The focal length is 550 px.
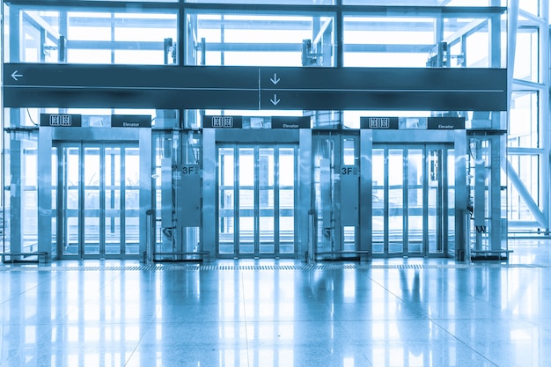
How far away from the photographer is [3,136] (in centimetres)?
937

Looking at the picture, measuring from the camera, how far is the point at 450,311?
18.4 feet

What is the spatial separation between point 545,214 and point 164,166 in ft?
34.0

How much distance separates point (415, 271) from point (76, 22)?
7072mm

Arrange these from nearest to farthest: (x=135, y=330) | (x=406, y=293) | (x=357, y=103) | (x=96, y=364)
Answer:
1. (x=96, y=364)
2. (x=135, y=330)
3. (x=406, y=293)
4. (x=357, y=103)

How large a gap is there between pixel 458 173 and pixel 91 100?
653cm

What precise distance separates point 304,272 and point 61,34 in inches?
229

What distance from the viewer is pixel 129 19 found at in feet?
31.4

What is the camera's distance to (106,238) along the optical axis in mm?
10078

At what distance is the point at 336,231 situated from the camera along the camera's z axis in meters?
9.91

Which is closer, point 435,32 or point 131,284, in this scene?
point 131,284

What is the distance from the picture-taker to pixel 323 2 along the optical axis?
412 inches

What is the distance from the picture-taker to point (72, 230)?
10070 millimetres

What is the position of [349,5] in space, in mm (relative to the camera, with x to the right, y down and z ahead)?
(1308, -3126, 9609)

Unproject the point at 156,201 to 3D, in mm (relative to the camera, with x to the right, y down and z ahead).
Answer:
(-2129, 330, 9758)

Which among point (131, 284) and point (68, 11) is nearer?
point (131, 284)

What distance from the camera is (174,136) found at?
9648 millimetres

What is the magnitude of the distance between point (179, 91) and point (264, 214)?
273 cm

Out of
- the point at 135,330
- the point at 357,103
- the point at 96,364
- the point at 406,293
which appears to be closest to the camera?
the point at 96,364

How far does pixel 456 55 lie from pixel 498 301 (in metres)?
5.18

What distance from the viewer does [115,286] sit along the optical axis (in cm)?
706

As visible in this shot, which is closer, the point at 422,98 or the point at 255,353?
the point at 255,353

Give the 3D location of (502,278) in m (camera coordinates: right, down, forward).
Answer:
(3.19, 1.34, 7.69)
